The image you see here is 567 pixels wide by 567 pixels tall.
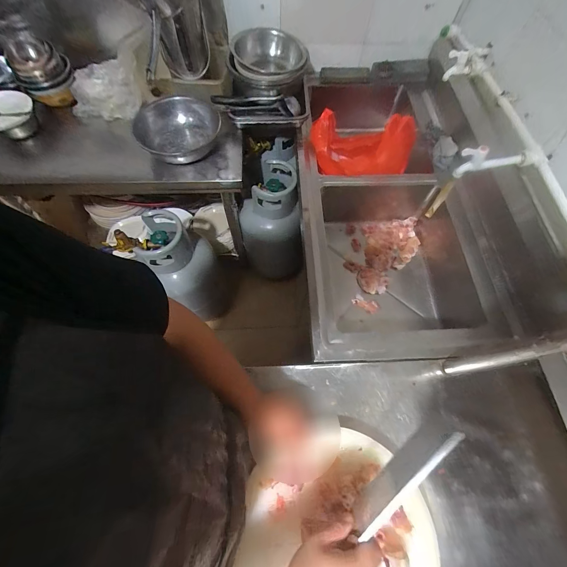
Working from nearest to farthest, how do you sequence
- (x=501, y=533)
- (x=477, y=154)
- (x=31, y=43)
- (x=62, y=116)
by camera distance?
(x=501, y=533)
(x=477, y=154)
(x=31, y=43)
(x=62, y=116)

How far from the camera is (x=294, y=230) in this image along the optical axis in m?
1.313

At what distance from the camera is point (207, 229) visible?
1496 mm

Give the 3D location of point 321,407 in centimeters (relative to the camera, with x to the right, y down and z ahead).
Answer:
(9.0, 29.2, 65.2)

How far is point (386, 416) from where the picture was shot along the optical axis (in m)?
0.652

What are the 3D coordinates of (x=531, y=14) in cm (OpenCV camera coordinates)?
(77.4, -83.8, 86.4)

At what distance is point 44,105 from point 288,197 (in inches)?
43.31

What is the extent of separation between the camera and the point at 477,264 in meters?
0.915

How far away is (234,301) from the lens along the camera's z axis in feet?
5.726

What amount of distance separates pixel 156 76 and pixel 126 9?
46.3cm

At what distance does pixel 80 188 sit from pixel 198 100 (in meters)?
0.548

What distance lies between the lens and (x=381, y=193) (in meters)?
1.088

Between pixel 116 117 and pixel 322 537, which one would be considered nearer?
pixel 322 537

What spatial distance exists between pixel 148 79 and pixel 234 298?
112.7 cm

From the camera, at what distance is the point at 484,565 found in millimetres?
549

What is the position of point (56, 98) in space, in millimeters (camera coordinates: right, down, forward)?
(-926, -753, 1131)

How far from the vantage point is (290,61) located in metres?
1.100

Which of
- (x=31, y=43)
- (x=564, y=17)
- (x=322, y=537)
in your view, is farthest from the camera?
(x=31, y=43)

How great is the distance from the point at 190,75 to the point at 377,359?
1.159m

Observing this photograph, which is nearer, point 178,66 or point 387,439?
point 387,439

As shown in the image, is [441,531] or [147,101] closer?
[441,531]

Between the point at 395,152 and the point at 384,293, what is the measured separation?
50.6 cm

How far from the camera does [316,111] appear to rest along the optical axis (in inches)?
56.22
